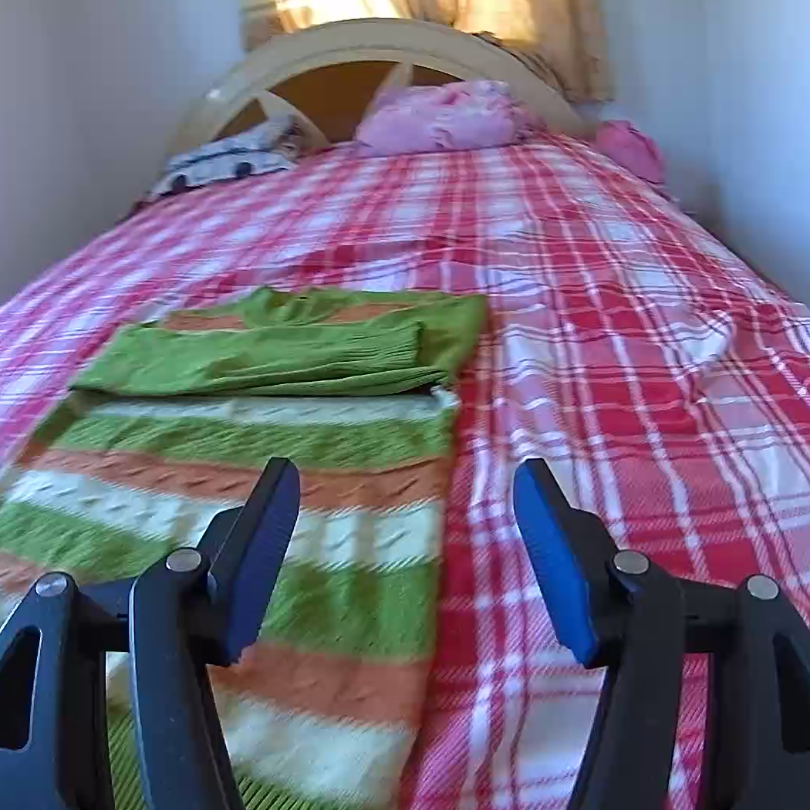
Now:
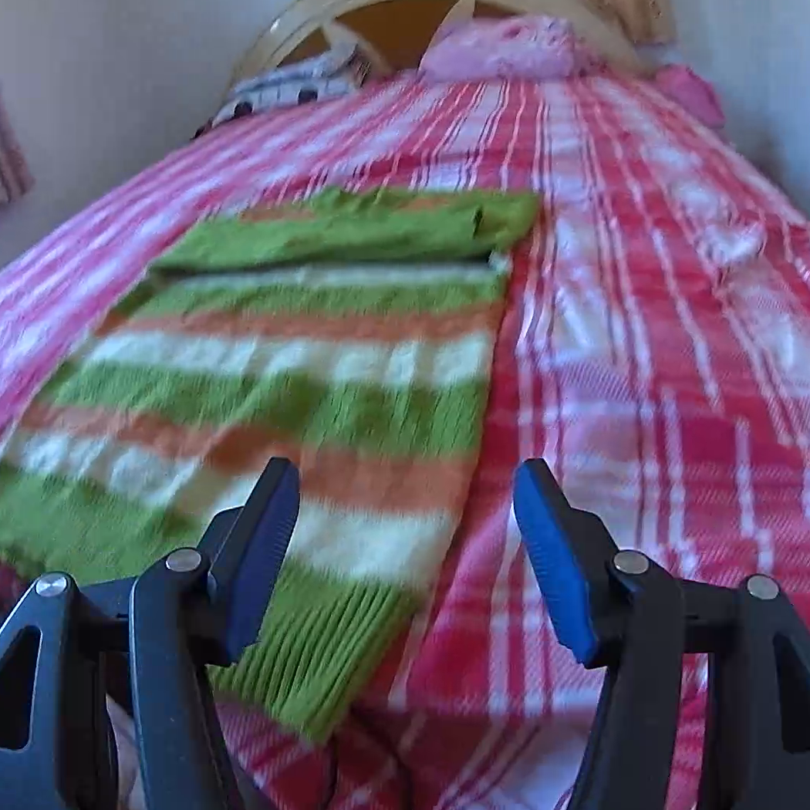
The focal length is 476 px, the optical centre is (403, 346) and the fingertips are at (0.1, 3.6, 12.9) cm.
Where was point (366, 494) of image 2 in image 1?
[312, 695]
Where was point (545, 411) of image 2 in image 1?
[505, 596]
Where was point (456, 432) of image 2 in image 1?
[406, 627]
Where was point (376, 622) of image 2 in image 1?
out of view
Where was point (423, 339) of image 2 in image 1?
[362, 503]
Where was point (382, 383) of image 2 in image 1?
[318, 561]
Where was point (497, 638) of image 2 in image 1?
out of view
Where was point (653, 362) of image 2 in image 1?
[626, 518]
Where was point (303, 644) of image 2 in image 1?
out of view
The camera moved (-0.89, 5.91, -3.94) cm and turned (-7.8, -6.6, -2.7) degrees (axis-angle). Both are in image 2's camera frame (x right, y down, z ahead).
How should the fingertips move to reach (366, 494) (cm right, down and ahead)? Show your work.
Match in image 1: (312, 695)
Lens distortion: too large to triangulate
Estimated depth ~ 23.8 cm
Right of the camera ~ -1.9 cm
Down from the camera ~ 7.6 cm
From the fingertips = (right, down, depth) - fingertips = (-1.9, 7.6, 23.8) - (0.1, 3.6, 12.9) = (-2.0, 4.0, 10.9) cm
Between the fingers? no
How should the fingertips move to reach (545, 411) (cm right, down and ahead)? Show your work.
Match in image 1: (505, 596)
Lens distortion: too large to triangulate
Estimated depth ~ 25.4 cm
Right of the camera ~ 7.8 cm
Down from the camera ~ 3.6 cm
From the fingertips = (right, down, depth) - fingertips = (7.8, 3.6, 25.4) - (0.1, 3.6, 12.9) = (7.7, 0.0, 12.5) cm
Between the fingers? no
